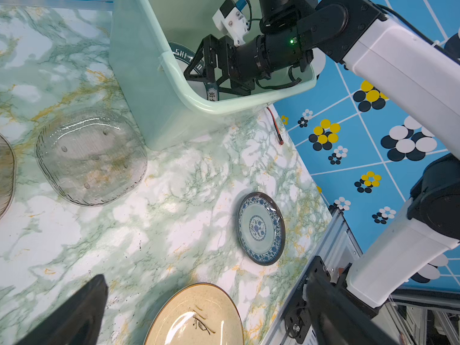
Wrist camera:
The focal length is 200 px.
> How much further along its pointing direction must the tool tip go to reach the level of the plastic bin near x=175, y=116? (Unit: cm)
21.4 cm
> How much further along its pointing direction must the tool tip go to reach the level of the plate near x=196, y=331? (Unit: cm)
12.6 cm
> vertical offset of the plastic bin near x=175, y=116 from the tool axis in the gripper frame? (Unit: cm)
up by 2.4 cm
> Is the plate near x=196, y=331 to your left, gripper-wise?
yep
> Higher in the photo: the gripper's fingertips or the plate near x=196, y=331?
the gripper's fingertips
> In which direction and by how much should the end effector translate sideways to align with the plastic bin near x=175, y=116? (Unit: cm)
left by 3.6 cm
